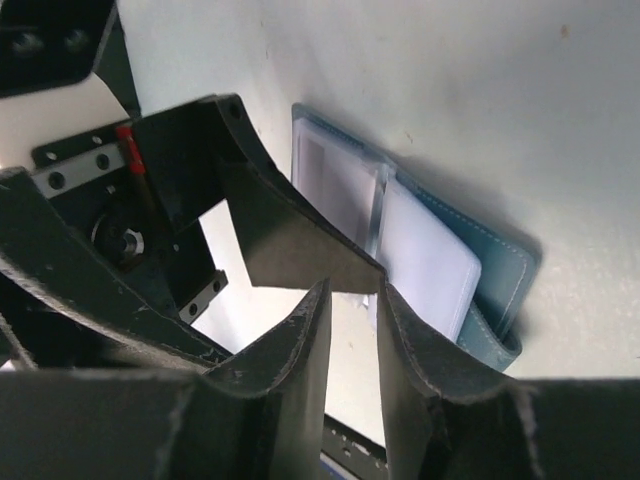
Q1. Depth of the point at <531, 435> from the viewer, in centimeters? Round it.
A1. 3 cm.

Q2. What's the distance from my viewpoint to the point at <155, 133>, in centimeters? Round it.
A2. 19 cm.

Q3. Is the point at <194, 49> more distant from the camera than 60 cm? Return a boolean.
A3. False

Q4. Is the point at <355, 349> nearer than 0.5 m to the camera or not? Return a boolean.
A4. True

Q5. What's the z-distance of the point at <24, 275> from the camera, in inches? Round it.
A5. 5 in.

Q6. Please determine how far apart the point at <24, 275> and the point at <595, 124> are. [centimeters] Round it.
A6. 16 cm.

